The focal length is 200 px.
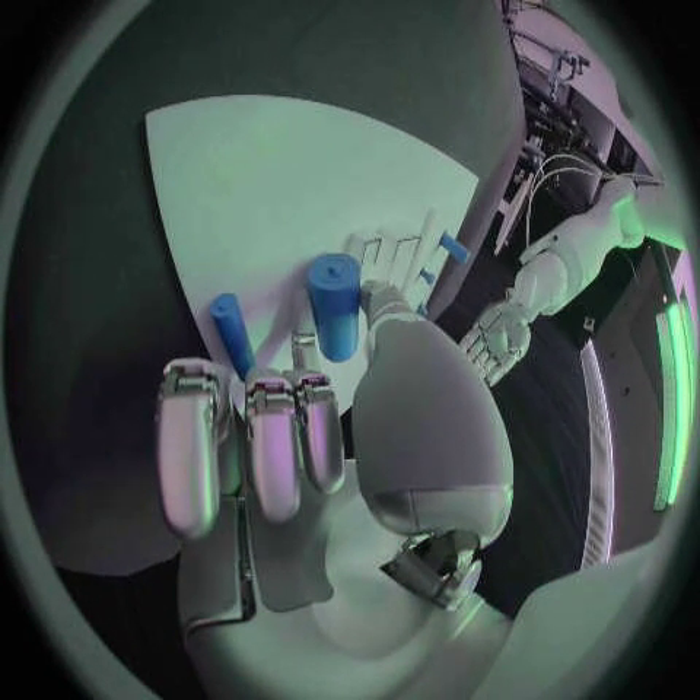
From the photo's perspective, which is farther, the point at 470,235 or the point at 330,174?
the point at 470,235

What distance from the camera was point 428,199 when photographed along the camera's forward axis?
0.580 feet

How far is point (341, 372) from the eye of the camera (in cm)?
27.1

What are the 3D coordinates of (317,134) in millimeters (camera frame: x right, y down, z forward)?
(-14, -89, 80)

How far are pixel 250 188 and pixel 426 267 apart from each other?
253mm

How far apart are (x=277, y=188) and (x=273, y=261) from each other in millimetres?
34

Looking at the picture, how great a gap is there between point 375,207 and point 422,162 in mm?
65

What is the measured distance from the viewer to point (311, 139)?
79mm

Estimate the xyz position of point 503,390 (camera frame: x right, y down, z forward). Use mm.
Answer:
(949, 202, 947)

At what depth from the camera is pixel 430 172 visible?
0.156m

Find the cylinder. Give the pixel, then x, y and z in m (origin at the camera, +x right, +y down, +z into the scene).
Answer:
(333, 305), at (-0.007, -0.021, 0.123)

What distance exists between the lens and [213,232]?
0.241 feet

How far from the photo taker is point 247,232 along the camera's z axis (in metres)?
0.086

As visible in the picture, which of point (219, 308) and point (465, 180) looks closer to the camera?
point (219, 308)

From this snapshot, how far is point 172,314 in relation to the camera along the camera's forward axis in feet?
0.253

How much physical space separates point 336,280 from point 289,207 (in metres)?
0.044

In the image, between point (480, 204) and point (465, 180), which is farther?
point (480, 204)

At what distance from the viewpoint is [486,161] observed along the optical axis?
0.226 meters
